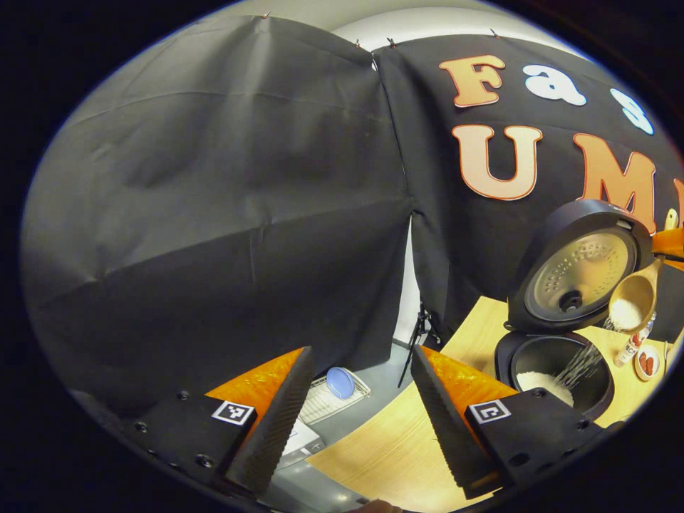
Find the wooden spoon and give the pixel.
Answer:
(635,297)

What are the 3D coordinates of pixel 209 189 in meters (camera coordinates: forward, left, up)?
(0.383, 0.269, 0.151)

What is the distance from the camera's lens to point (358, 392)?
1060mm

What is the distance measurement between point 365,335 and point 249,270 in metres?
0.831

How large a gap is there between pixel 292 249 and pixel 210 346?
340 mm

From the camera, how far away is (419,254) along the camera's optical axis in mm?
1002

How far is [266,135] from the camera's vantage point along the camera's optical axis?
452 mm

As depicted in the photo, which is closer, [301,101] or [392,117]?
[301,101]

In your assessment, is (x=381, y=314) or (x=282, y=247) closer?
(x=282, y=247)

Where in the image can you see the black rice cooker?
(553, 371)

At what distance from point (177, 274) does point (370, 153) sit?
2.380 ft

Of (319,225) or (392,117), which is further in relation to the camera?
(392,117)

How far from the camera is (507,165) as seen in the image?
556 millimetres

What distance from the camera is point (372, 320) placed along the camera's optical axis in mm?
1063

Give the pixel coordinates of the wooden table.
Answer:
[401,449]

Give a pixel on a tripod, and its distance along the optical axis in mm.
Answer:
(417, 333), 1177 mm

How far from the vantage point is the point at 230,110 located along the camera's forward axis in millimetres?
373

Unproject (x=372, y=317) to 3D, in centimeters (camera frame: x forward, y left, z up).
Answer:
(104.6, -14.3, -33.2)

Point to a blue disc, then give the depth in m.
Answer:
[340, 382], 1.030 m

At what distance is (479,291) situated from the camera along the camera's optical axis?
808 mm

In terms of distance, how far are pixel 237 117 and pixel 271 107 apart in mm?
105

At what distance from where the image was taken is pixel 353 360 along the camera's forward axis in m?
1.164
